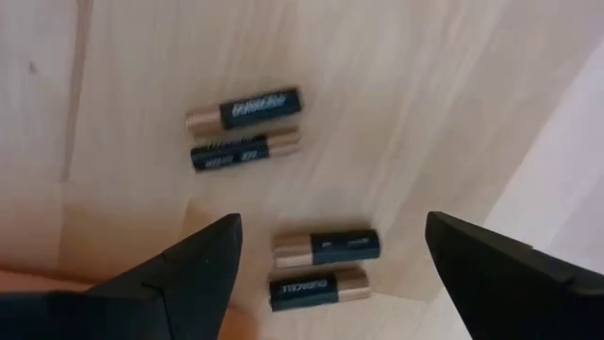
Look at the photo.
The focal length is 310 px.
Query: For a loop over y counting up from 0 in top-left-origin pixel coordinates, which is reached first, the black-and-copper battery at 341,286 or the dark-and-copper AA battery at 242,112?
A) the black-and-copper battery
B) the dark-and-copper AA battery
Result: B
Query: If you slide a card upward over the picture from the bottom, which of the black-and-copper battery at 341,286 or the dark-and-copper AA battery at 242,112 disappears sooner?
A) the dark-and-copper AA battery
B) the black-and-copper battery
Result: B
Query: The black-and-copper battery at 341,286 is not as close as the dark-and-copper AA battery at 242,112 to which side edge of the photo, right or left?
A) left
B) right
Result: A
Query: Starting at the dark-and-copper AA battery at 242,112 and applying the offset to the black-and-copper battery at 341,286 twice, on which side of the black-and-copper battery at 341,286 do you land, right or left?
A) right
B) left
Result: A
